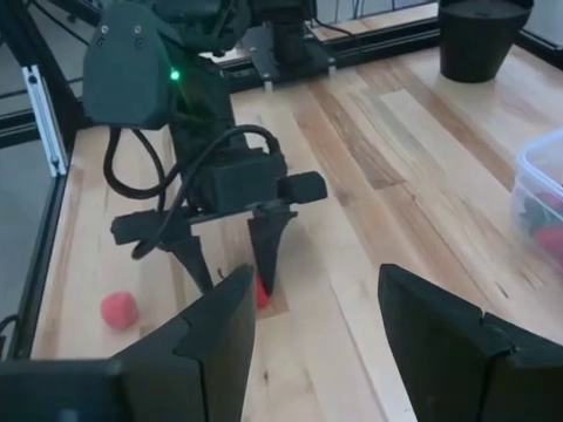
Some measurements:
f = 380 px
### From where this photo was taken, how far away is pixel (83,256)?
Estimated at 41.0 centimetres.

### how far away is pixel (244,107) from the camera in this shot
It's 58.7 centimetres away.

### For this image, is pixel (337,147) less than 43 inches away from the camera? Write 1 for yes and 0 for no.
1

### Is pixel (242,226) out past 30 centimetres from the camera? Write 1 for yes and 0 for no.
1

